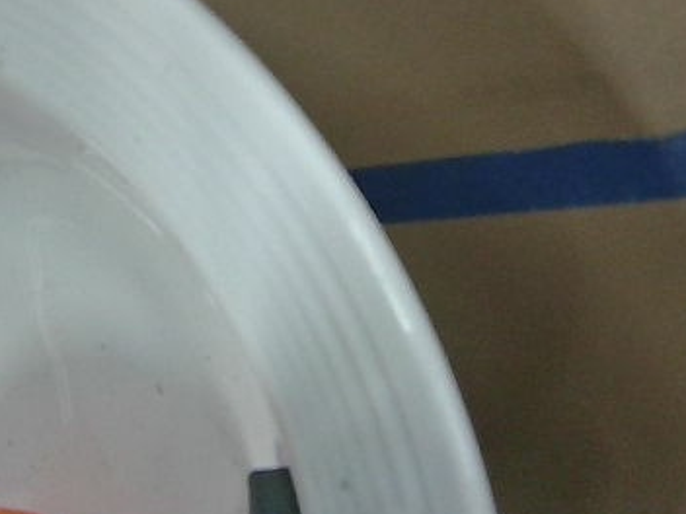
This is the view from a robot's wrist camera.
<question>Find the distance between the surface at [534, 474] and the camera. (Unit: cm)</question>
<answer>15.6 cm</answer>
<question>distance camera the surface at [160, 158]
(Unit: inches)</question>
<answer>4.8 in</answer>
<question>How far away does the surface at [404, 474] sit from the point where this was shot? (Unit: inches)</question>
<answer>4.6 in</answer>
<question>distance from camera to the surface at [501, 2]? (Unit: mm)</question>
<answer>135 mm</answer>
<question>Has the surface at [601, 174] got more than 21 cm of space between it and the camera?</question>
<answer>No</answer>
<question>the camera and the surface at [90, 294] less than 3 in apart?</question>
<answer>No</answer>
